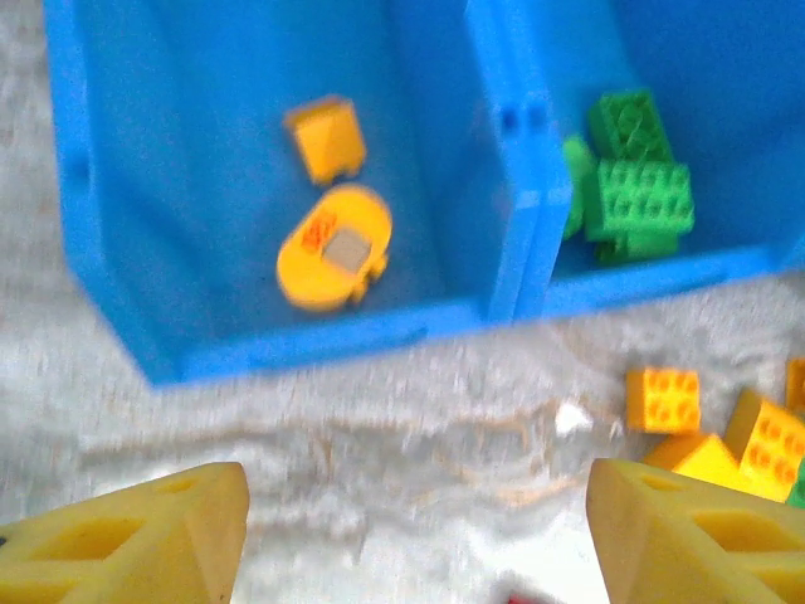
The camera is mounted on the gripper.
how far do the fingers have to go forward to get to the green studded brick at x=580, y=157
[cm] Around 20.2cm to go.
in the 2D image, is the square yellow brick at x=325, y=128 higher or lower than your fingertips In the 2D image, the square yellow brick at x=325, y=128 appears higher than the fingertips.
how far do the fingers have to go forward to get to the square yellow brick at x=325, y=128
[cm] Around 19.3cm to go.
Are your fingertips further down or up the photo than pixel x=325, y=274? In the photo, the fingertips appear further down.
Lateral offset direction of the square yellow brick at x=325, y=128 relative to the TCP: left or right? The square yellow brick at x=325, y=128? left.
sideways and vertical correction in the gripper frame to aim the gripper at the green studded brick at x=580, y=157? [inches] To line the gripper up with the green studded brick at x=580, y=157 in its own frame, it should move 3.5in right and 1.1in up.
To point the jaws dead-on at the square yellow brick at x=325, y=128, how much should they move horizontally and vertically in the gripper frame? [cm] It's 4.6cm left and 4.4cm up in the gripper's frame.
